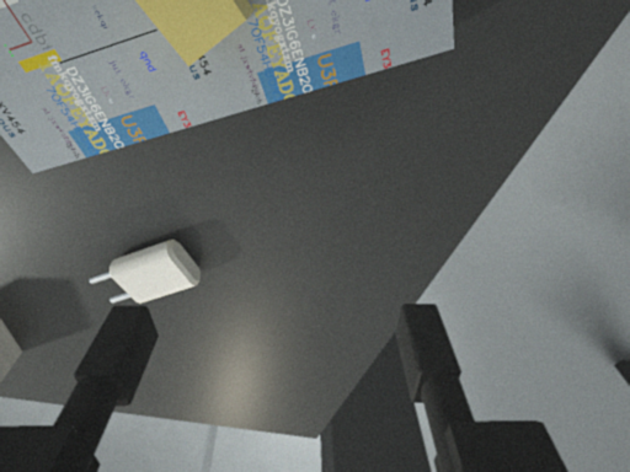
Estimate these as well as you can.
[request] How far does the camera sit from the plug at [153, 272]? I need it in centimetres. Round it.
[reply] 22 cm.
[request] Report the depth value at point [316, 355]. I need it in centimetres. Round it.
[reply] 30 cm.
[request] So how far away from us is the block at [196, 22] in this picture? I need it in centimetres. Round it.
[reply] 12 cm.
